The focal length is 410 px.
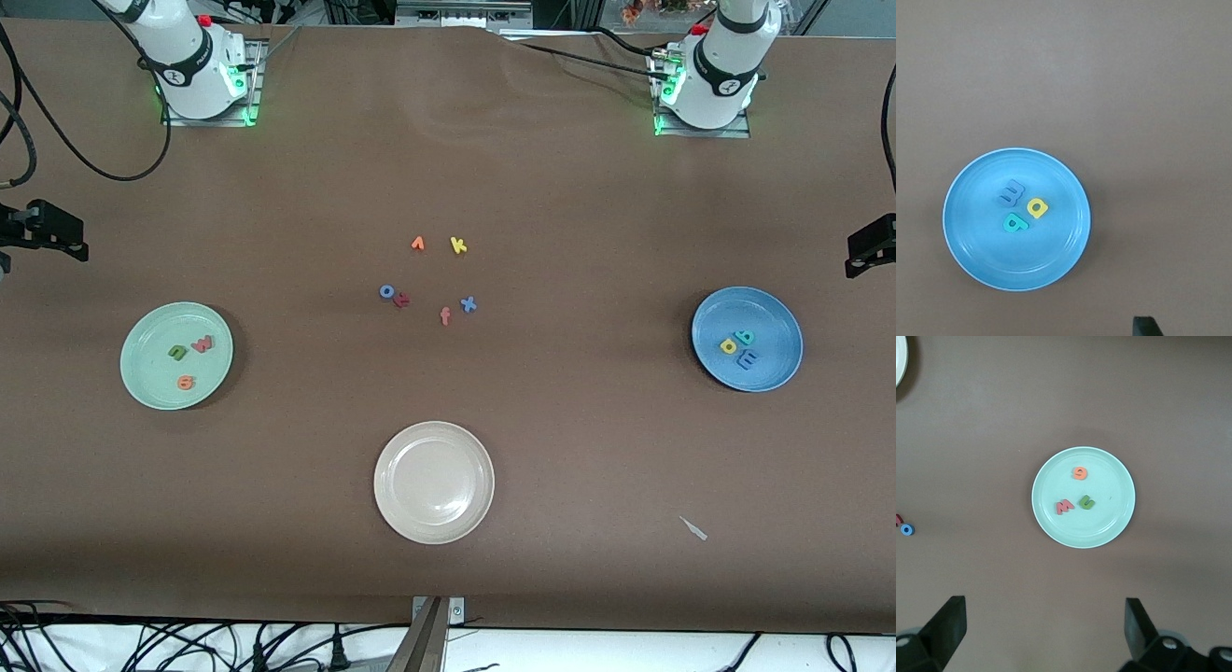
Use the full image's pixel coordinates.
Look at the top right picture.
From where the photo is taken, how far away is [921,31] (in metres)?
0.53

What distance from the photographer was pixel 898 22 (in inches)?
20.84

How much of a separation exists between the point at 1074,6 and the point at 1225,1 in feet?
0.65

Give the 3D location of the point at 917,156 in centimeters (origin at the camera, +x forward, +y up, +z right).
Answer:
(55.2, 1.5, -20.0)

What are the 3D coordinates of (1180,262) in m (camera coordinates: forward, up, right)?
(0.593, -0.133, 0.164)

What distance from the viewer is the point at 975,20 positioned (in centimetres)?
53.5

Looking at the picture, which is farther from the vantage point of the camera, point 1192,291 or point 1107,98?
point 1192,291

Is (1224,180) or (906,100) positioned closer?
(906,100)

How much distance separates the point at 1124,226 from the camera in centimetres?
58.1

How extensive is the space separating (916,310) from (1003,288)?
13.7 cm

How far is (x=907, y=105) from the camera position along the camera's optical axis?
1.782ft

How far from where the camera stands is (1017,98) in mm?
551

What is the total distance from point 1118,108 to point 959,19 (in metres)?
0.24

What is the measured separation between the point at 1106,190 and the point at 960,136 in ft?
0.70

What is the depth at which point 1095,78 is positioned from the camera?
555mm

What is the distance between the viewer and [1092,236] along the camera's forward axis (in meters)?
0.58

